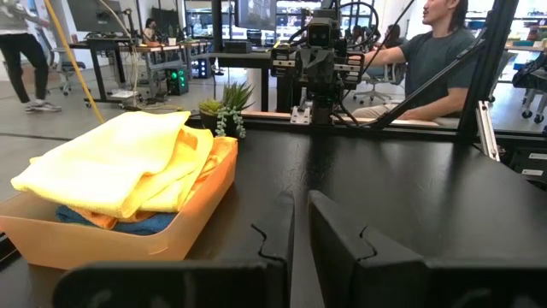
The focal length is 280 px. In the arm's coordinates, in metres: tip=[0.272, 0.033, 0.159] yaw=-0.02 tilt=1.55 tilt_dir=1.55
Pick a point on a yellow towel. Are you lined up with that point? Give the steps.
Yellow towel: at (111, 169)
Spot straight below the gripper: below the picture
Error right in the picture ≈ -0.202 m
Error up in the picture ≈ 0.198 m
Picture right, in the arm's axes = (cos(yaw), sin(yaw)) = (cos(-0.02), sin(-0.02)) = (1.000, -0.020)
Picture up, in the arm's axes = (-sin(yaw), cos(yaw)) = (0.020, 1.000)
Move = error right × picture right + error up × picture up = -0.202 × (1.000, -0.020) + 0.198 × (0.020, 1.000) = (-0.198, 0.202) m
Goal = tip + move = (0.272, 0.033) + (-0.198, 0.202) = (0.074, 0.235) m
Distance to move = √((-0.198)² + 0.202²) = 0.283 m
Lined up (within 0.02 m)? 0.283 ≥ 0.02, so no
